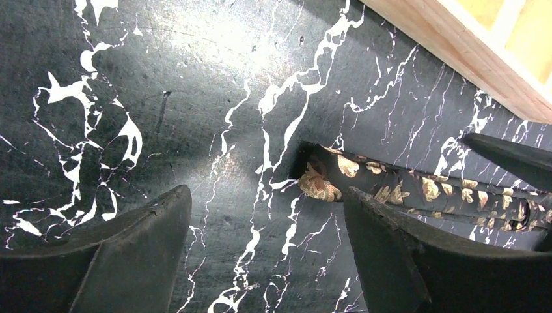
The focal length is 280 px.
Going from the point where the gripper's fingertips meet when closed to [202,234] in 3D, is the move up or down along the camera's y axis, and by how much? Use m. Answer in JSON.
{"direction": "down", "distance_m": 0.035}

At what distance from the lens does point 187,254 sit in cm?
19.8

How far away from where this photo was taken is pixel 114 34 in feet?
0.46

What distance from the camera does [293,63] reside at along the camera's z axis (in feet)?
0.62

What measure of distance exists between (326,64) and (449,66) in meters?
0.14

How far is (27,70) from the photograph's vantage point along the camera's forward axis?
0.13 m

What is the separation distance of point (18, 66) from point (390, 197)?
243 millimetres

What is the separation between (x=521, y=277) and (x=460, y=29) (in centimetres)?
19.1

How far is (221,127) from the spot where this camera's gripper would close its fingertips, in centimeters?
5.7

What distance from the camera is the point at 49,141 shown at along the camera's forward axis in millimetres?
142

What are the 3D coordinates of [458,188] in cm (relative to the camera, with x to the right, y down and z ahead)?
(18.6, 2.9, 27.6)

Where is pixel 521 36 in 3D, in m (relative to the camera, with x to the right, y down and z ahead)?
(0.240, -0.117, 0.266)

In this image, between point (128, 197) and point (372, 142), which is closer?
point (128, 197)

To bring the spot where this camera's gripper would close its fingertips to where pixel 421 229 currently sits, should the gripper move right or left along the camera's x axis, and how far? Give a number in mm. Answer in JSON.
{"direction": "right", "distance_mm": 50}

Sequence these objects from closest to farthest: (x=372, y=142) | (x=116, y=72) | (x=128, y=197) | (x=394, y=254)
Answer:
(x=394, y=254) < (x=116, y=72) < (x=128, y=197) < (x=372, y=142)

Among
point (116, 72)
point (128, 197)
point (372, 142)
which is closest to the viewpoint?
point (116, 72)

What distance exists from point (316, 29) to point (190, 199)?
13.6 cm

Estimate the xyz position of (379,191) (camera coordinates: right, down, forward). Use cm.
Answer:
(8.1, 2.4, 20.9)

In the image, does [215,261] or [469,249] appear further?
[215,261]

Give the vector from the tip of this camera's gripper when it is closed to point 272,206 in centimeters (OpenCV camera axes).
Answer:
(0.4, 1.9, 6.8)

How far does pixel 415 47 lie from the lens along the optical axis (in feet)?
0.76

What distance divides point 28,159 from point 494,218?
1.398 ft

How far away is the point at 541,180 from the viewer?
157mm

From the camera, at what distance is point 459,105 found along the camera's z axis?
0.923 feet

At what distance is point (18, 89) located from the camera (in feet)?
0.43

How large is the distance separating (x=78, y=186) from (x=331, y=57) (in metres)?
0.18
